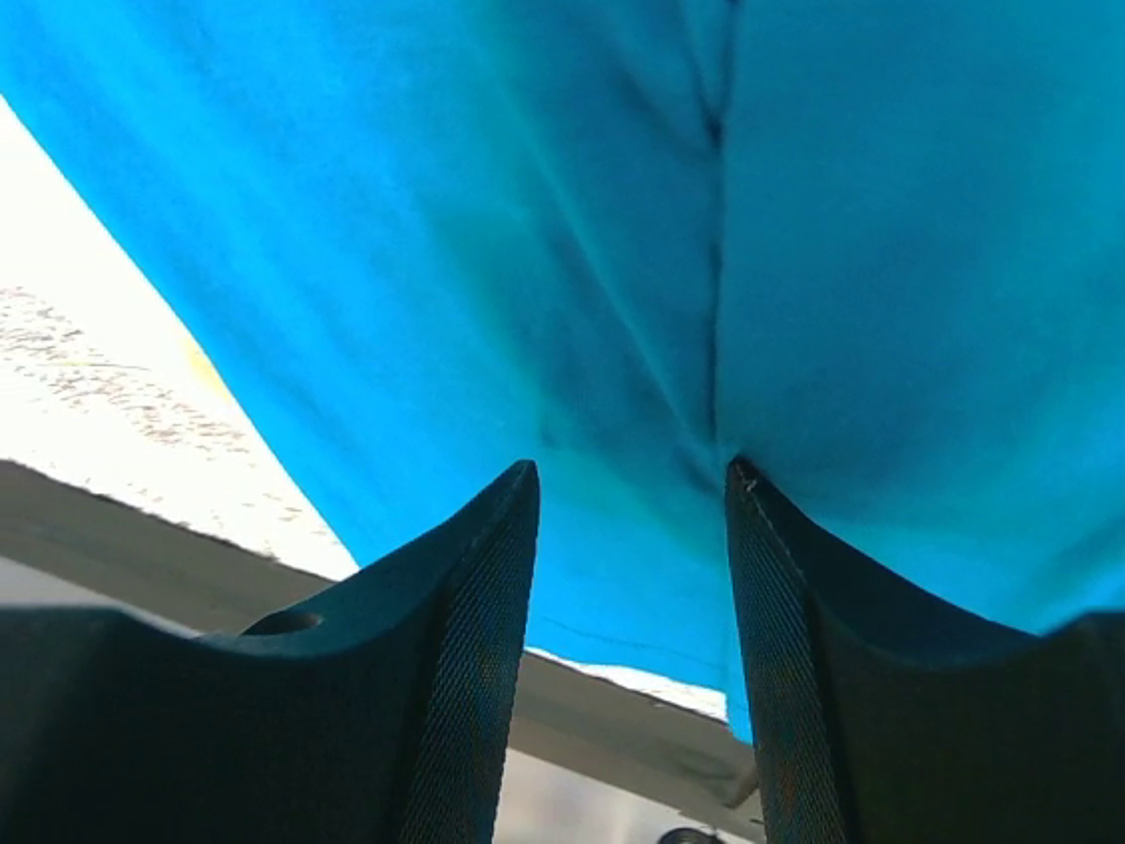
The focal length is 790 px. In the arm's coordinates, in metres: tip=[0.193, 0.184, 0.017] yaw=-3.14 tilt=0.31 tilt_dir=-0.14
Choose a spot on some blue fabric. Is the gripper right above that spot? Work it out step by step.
Blue fabric: at (900, 225)
Spot straight below the gripper: (640, 450)
Gap right in the picture ~ 0.035 m
Gap up in the picture ~ 0.060 m
Picture right, in the arm's axes = (cos(yaw), sin(yaw)) = (cos(-3.14), sin(-3.14)) = (-1.000, -0.002)
Picture up, in the arm's axes = (-sin(yaw), cos(yaw)) = (0.002, -1.000)
Move = gap right * picture right + gap up * picture up = 0.035 * (-1.000, -0.002) + 0.060 * (0.002, -1.000) = (-0.035, -0.060) m
Goal = tip + move = (0.193, 0.184) + (-0.035, -0.060) = (0.158, 0.124) m
Length of the move = sqrt((-0.035)**2 + (-0.060)**2) = 0.069 m
Lined up (within 0.02 m)? 0.069 >= 0.02, so no
